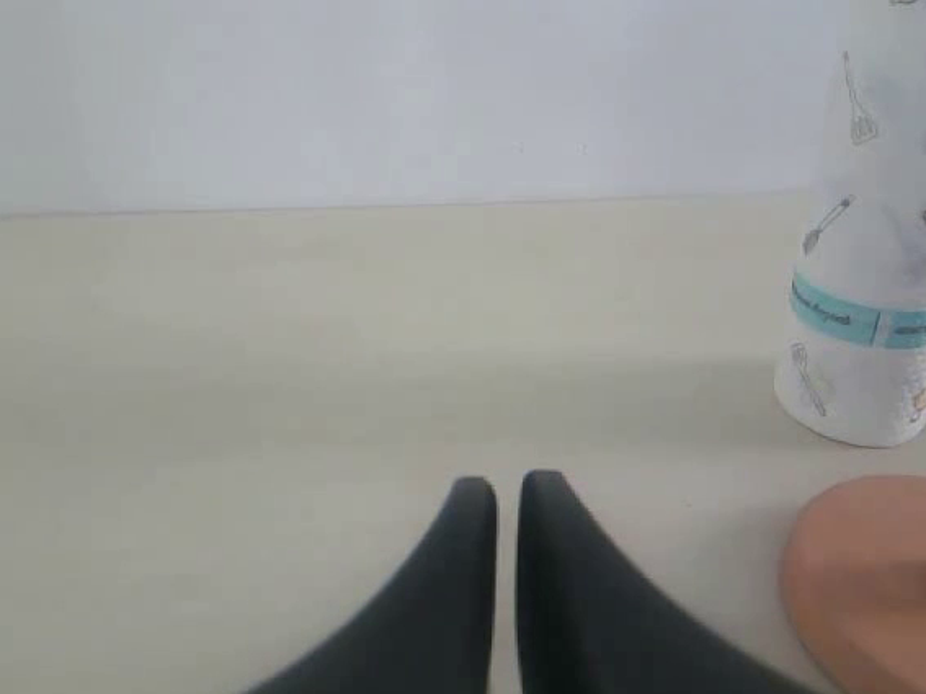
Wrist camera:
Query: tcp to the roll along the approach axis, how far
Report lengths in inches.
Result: 10
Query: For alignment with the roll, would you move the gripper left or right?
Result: right
